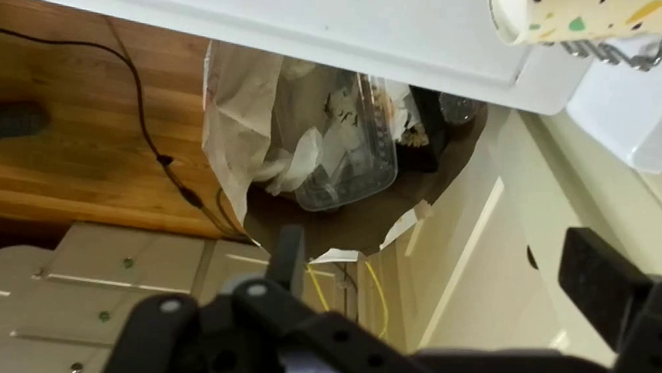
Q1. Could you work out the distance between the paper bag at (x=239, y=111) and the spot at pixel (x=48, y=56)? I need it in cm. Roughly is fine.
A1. 116 cm or so.

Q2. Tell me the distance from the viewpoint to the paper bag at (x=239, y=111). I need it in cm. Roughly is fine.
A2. Estimated at 60 cm.

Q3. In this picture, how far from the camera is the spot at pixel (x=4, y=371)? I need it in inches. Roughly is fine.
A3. It's roughly 53 in from the lens.

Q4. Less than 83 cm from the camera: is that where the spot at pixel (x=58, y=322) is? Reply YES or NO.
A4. NO.

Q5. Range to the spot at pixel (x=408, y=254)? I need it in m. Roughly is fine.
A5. About 1.71 m.

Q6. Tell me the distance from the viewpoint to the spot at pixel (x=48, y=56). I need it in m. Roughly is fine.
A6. That's 1.46 m.

